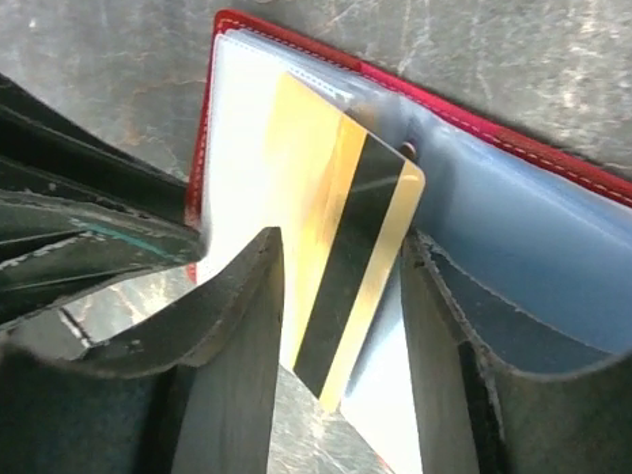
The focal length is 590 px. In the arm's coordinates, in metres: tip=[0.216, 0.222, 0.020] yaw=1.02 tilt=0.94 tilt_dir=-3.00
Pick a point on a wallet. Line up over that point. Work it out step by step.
Wallet: pixel (629, 272)
Where the gripper would land: (348, 235)
Error right in the picture ~ 0.065 m
Error up in the picture ~ 0.005 m, ignoring height (the point only appears below the landing spot because of the viewpoint)
Picture right, in the arm's axes = (cos(yaw), sin(yaw)) = (cos(1.02), sin(1.02)) = (0.523, 0.852)
Picture up, in the arm's axes = (-sin(yaw), cos(yaw)) = (-0.852, 0.523)
Move = error right * picture right + error up * picture up = 0.065 * (0.523, 0.852) + 0.005 * (-0.852, 0.523) = (0.030, 0.058) m
New position = tip + move = (0.216, 0.222) + (0.030, 0.058) = (0.246, 0.280) m
Length of the move = sqrt(0.030**2 + 0.058**2) = 0.065 m
Lined up already (within 0.02 m)? 0.065 >= 0.02, so no
